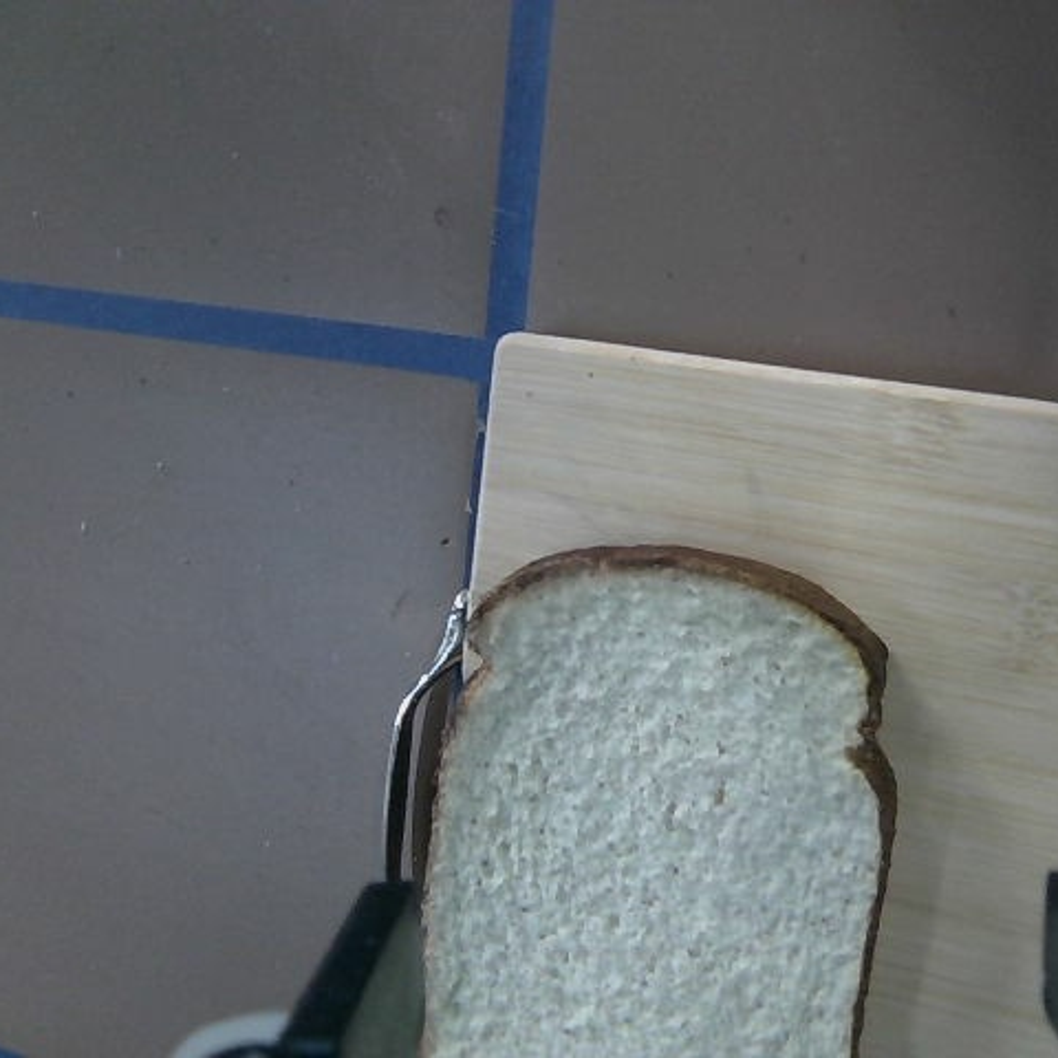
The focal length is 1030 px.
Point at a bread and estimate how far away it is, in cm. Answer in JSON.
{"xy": [662, 827], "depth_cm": 22.2}
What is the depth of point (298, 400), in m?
0.258
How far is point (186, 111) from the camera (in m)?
0.255
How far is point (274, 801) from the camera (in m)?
0.278
